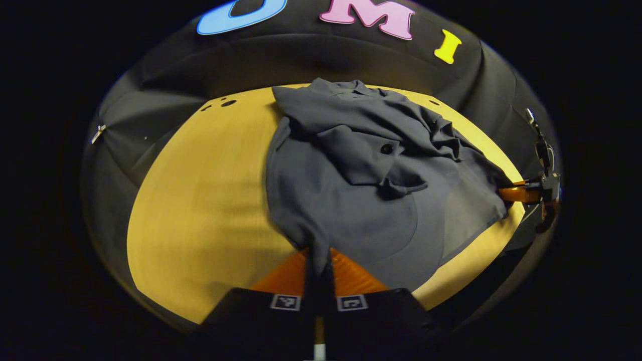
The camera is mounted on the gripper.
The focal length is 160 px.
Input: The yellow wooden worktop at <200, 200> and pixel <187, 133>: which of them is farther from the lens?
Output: Pixel <187, 133> is more distant.
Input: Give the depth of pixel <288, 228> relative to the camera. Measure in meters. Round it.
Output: The camera is 0.15 meters from pixel <288, 228>.
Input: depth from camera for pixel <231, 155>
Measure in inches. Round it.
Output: I'd say 9 inches.
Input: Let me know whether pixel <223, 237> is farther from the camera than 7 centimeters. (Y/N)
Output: Y
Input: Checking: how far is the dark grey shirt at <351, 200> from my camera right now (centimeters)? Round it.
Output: About 17 centimeters.
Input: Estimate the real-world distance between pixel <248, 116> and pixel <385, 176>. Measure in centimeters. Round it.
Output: Best guess: 33 centimeters.
